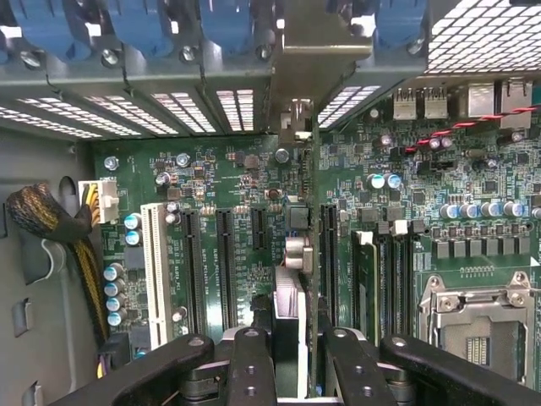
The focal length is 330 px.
Estimate, in the real 3D scene, the distance from point x=397, y=280 to point x=333, y=223.
Answer: about 2.2 inches
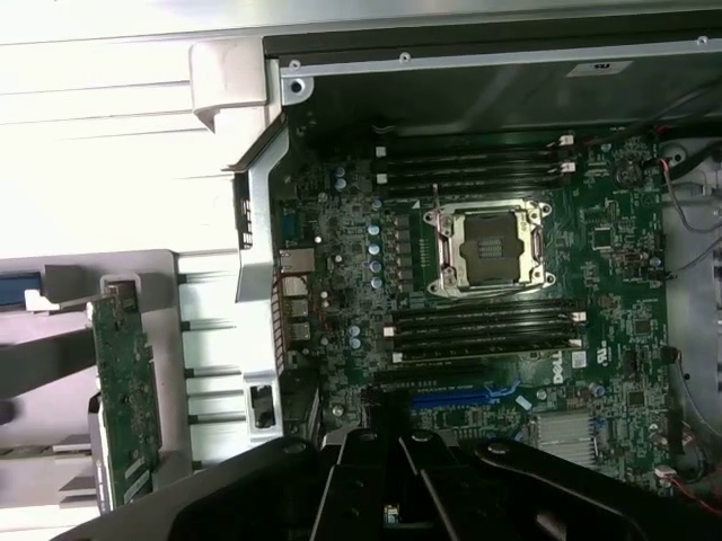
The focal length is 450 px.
Estimate, in the real 3D scene, the distance from point x=569, y=149 to the socket at pixel x=491, y=241.
Answer: about 3.5 inches
